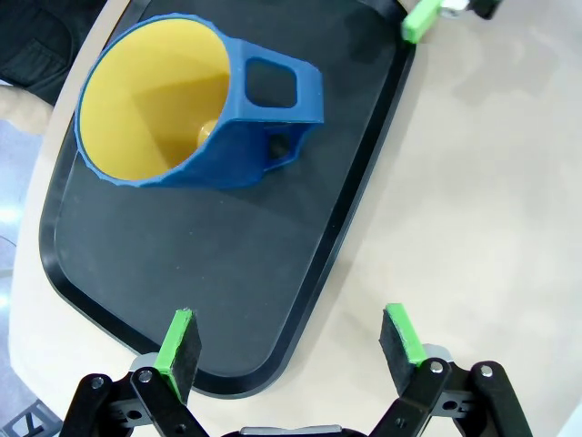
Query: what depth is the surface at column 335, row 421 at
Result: 0.224 m
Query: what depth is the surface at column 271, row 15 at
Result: 0.230 m
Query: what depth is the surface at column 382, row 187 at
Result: 0.219 m
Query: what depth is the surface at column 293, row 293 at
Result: 0.227 m
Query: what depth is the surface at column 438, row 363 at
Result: 0.093 m
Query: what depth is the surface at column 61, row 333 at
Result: 0.272 m
